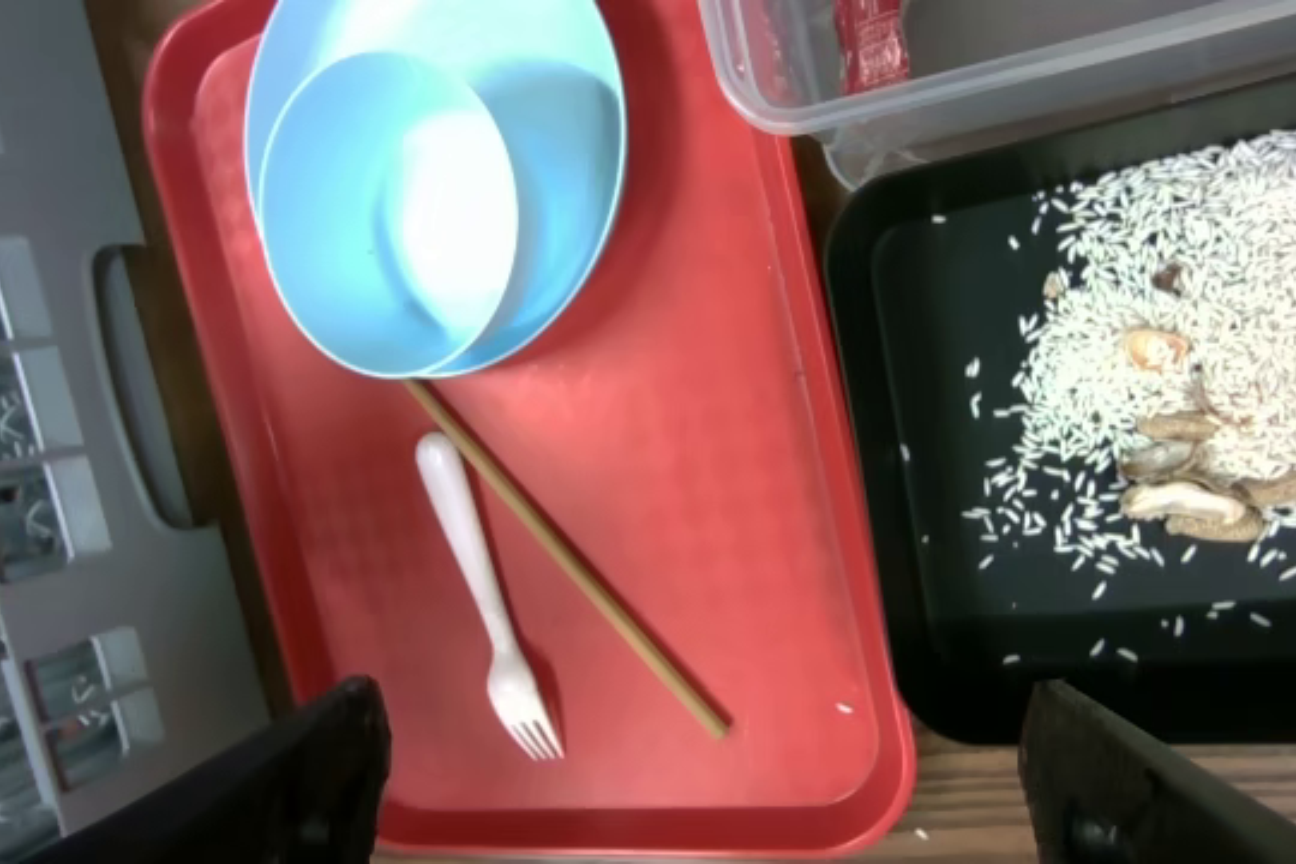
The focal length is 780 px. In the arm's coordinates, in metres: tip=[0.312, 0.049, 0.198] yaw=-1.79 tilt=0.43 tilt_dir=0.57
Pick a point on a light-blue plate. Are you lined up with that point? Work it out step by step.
Light-blue plate: at (526, 49)
Where the gripper would land: (867, 468)
Gap right in the image ≈ -0.139 m
Gap up in the image ≈ 0.155 m
Image right, in the arm's axes = (cos(yaw), sin(yaw)) = (cos(-1.79), sin(-1.79)) = (-0.217, -0.976)
Image up, in the arm's axes = (-sin(yaw), cos(yaw)) = (0.976, -0.217)
Move = gap right × image right + gap up × image up = -0.139 × (-0.217, -0.976) + 0.155 × (0.976, -0.217) = (0.181, 0.102) m
Goal = tip + move = (0.312, 0.049) + (0.181, 0.102) = (0.493, 0.151) m
Distance to move = √(0.181² + 0.102²) = 0.208 m
Lined up (within 0.02 m)? 0.208 ≥ 0.02, so no
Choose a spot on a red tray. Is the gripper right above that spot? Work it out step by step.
Red tray: at (666, 421)
Where the gripper would land: (867, 468)
Gap right in the image ≈ -0.084 m
Gap up in the image ≈ 0.010 m
Image right, in the arm's axes = (cos(yaw), sin(yaw)) = (cos(-1.79), sin(-1.79)) = (-0.217, -0.976)
Image up, in the arm's axes = (-sin(yaw), cos(yaw)) = (0.976, -0.217)
Move = gap right × image right + gap up × image up = -0.084 × (-0.217, -0.976) + 0.010 × (0.976, -0.217) = (0.028, 0.080) m
Goal = tip + move = (0.312, 0.049) + (0.028, 0.080) = (0.340, 0.129) m
Distance to move = √(0.028² + 0.080²) = 0.085 m
Lined up (within 0.02 m)? 0.085 ≥ 0.02, so no
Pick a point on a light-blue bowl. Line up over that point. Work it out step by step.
Light-blue bowl: at (387, 193)
Where the gripper would land: (867, 468)
Gap right in the image ≈ -0.213 m
Gap up in the image ≈ 0.105 m
Image right, in the arm's axes = (cos(yaw), sin(yaw)) = (cos(-1.79), sin(-1.79)) = (-0.217, -0.976)
Image up, in the arm's axes = (-sin(yaw), cos(yaw)) = (0.976, -0.217)
Move = gap right × image right + gap up × image up = -0.213 × (-0.217, -0.976) + 0.105 × (0.976, -0.217) = (0.149, 0.185) m
Goal = tip + move = (0.312, 0.049) + (0.149, 0.185) = (0.461, 0.234) m
Distance to move = √(0.149² + 0.185²) = 0.238 m
Lined up before moving (within 0.02 m)? 0.238 ≥ 0.02, so no
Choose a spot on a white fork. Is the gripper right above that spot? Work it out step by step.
White fork: at (510, 682)
Where the gripper would land: (867, 468)
Gap right in the image ≈ -0.156 m
Gap up in the image ≈ -0.112 m
Image right, in the arm's axes = (cos(yaw), sin(yaw)) = (cos(-1.79), sin(-1.79)) = (-0.217, -0.976)
Image up, in the arm's axes = (-sin(yaw), cos(yaw)) = (0.976, -0.217)
Move = gap right × image right + gap up × image up = -0.156 × (-0.217, -0.976) + (-0.112) × (0.976, -0.217) = (-0.075, 0.177) m
Goal = tip + move = (0.312, 0.049) + (-0.075, 0.177) = (0.237, 0.226) m
Distance to move = √((-0.075)² + 0.177²) = 0.192 m
Lined up (within 0.02 m)? 0.192 ≥ 0.02, so no
